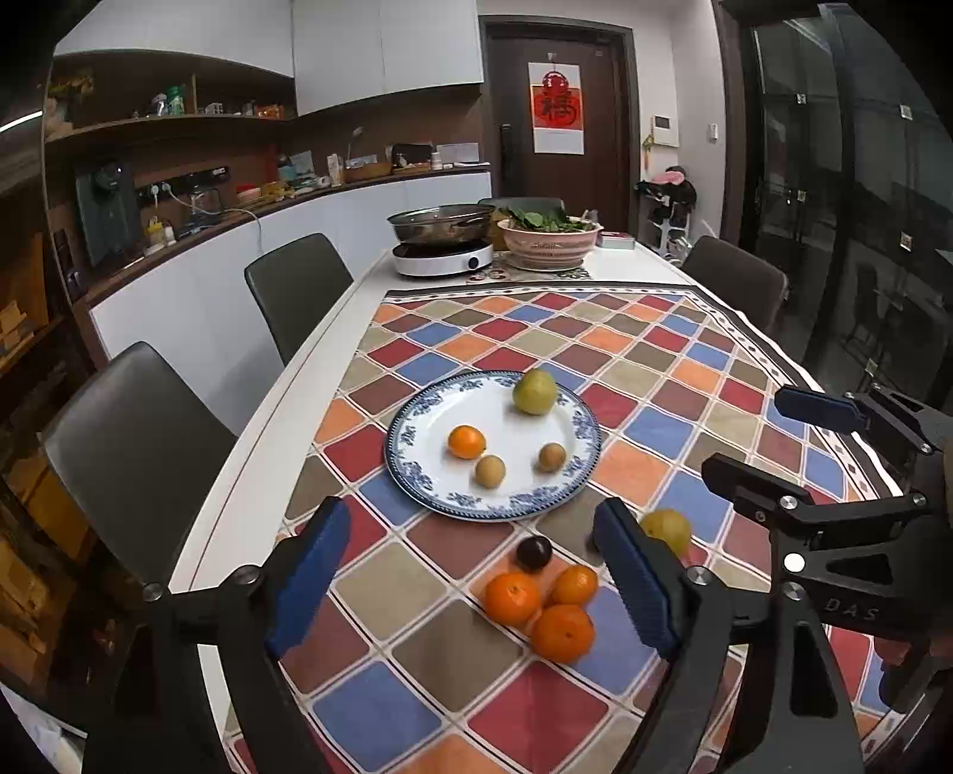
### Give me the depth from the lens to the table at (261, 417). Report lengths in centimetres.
Estimated at 44 cm.

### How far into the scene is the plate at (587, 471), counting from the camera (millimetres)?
The camera is 317 mm from the plate at (587, 471).

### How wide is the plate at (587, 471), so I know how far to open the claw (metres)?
That'd be about 0.21 m.

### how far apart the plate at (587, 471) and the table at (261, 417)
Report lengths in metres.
approx 0.41 m

